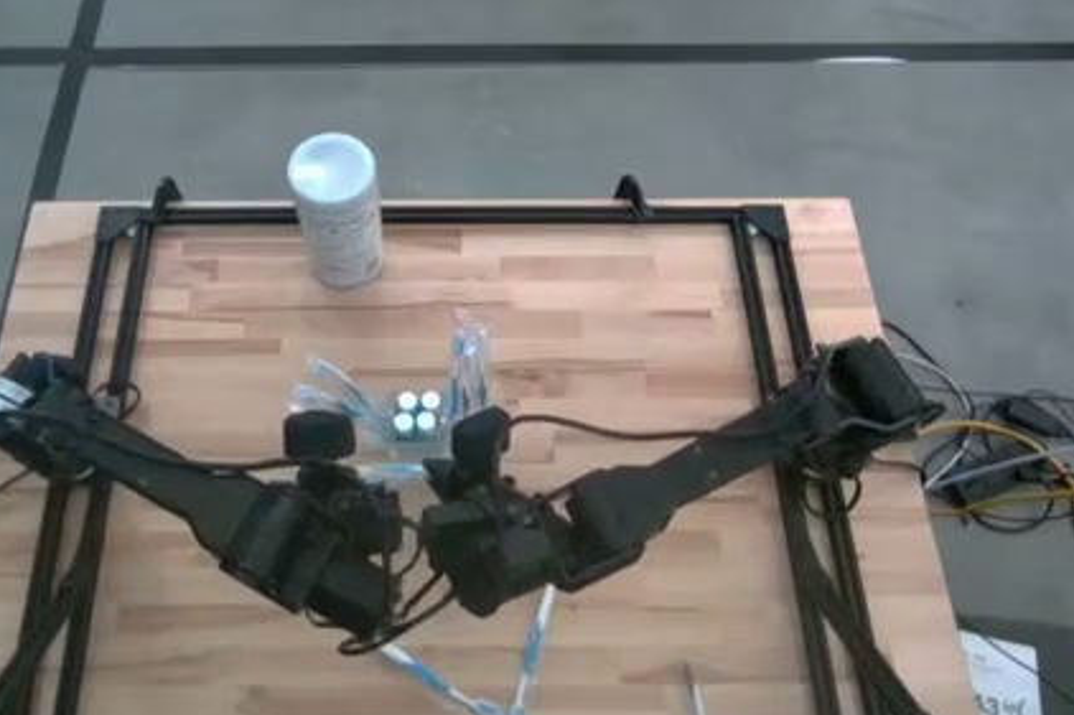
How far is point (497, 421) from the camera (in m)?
0.765
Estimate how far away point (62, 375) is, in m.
0.656
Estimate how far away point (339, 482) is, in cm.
76.5
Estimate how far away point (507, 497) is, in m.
0.760
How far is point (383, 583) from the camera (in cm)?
63.5
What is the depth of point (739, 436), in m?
0.651
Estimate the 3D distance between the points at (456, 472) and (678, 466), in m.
0.217
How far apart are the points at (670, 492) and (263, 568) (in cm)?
32.8
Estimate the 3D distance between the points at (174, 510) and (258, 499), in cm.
6.2
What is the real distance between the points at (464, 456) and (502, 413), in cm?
5.7
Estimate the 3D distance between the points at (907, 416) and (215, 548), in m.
0.557
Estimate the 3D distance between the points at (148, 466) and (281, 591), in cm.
13.6
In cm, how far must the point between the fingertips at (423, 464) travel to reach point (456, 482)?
7.9
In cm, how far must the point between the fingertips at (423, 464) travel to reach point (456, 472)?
8.3
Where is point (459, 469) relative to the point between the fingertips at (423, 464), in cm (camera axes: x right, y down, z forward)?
3.4, -0.8, -7.7
